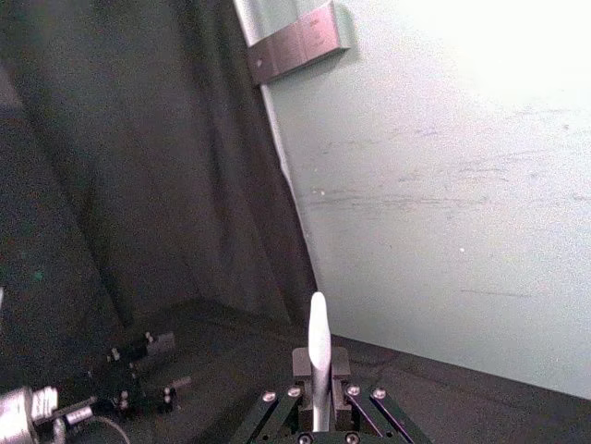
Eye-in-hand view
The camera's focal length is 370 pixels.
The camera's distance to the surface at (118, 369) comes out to 39.4 cm.
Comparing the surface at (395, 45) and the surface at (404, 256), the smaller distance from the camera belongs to the surface at (395, 45).
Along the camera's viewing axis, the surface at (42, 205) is 65.7 cm out.
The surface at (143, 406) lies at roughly 37.3 cm from the camera.
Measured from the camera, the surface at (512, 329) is 72.3 cm away.
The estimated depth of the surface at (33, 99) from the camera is 63.6 cm.
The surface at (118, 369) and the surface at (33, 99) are 52.3 cm apart.
